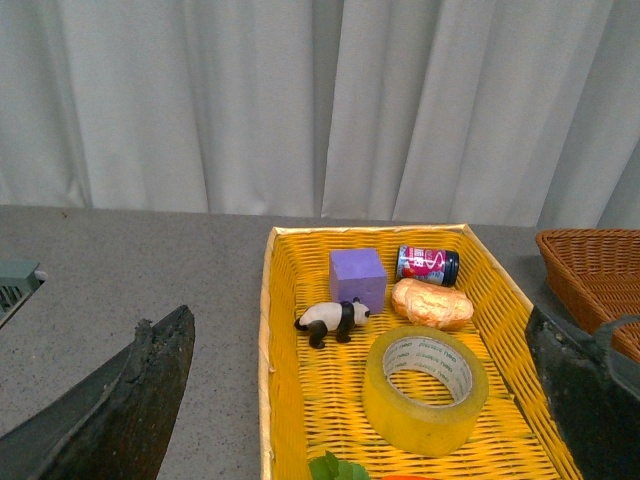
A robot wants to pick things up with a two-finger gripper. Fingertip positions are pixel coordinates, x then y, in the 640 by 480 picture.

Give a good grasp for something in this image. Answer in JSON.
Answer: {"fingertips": [[356, 365], [395, 380]]}

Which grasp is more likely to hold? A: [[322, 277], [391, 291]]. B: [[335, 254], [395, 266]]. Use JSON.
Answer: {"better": "A", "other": "slips"}

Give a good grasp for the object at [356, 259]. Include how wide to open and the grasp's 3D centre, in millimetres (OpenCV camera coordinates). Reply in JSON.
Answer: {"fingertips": [[320, 282], [389, 302]], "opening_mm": 88, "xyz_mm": [42, 56, 483]}

